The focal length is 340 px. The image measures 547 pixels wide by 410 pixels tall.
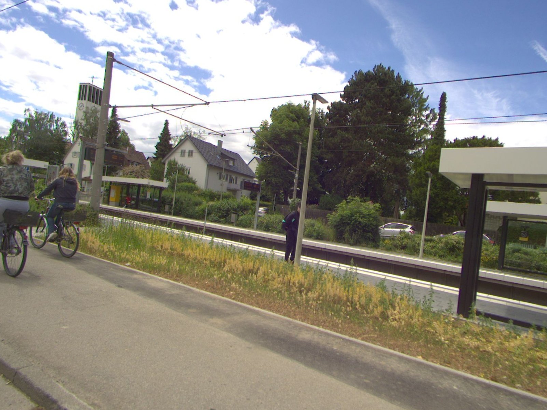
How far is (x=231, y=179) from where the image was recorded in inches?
2262

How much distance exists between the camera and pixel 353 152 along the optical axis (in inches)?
1273

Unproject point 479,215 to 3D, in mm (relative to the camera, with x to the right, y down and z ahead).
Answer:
(3442, 170, 5504)

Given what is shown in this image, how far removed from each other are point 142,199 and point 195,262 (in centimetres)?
2791

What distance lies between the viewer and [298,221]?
8313 millimetres

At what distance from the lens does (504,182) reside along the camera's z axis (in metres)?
6.24

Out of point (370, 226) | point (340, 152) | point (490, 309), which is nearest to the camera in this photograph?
point (490, 309)

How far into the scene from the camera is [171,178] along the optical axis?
48.2 metres

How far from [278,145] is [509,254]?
25056 millimetres

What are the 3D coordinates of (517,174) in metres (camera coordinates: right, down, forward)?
(3.79, -0.46, 5.14)

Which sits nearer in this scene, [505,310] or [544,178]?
[544,178]

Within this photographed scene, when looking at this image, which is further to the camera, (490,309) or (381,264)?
(381,264)

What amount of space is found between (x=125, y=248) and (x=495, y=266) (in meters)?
15.7

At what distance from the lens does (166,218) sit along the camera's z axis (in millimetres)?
25928

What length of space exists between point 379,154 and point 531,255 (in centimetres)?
1786

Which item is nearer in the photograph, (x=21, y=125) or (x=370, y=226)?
(x=370, y=226)

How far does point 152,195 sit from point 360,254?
22.3 meters

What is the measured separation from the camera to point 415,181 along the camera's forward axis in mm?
26197

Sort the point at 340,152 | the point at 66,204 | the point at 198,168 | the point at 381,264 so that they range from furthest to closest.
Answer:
1. the point at 198,168
2. the point at 340,152
3. the point at 381,264
4. the point at 66,204

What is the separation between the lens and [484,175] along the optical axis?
545cm

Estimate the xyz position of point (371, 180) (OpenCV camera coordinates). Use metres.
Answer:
(9.65, -2.34, 32.91)

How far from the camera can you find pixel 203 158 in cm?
5194

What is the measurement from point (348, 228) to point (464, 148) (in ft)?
47.6
